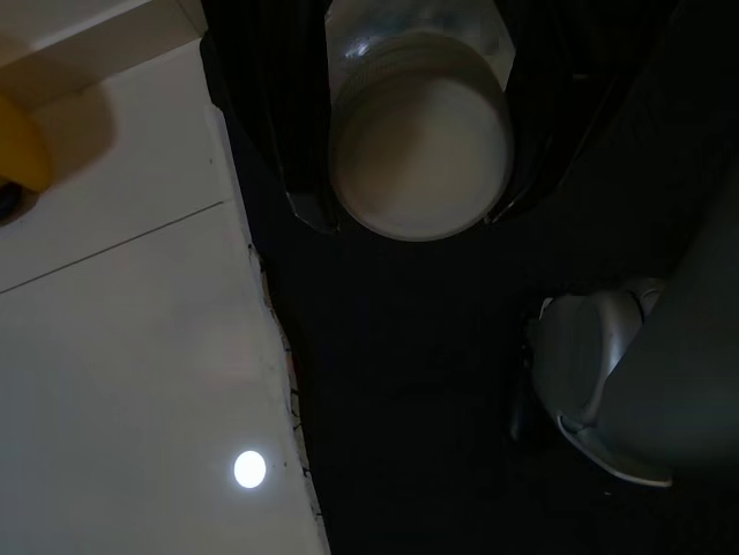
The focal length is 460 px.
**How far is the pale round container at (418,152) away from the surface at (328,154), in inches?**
roughly 0.7 in

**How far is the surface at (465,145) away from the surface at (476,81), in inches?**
roughly 0.4 in

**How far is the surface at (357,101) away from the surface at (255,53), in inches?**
roughly 0.9 in

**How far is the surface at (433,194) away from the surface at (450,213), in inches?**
roughly 0.2 in

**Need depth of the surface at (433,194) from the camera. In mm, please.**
About 89 mm.

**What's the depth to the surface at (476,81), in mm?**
Approximately 80 mm.

